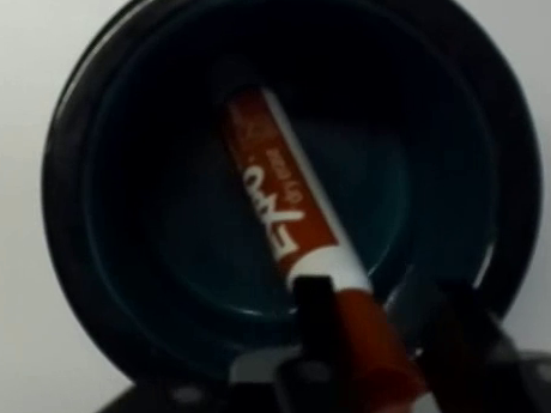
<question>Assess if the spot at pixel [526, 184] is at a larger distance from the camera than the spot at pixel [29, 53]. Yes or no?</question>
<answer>No.</answer>
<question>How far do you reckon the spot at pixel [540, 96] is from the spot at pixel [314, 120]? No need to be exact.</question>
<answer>0.07 metres.</answer>
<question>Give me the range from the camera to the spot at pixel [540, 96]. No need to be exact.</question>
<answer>0.27 metres.</answer>
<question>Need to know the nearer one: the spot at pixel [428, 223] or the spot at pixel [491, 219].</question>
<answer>The spot at pixel [491, 219].</answer>
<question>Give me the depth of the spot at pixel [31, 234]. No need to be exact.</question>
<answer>0.27 metres.</answer>
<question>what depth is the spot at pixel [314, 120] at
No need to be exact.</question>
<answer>0.26 metres.</answer>
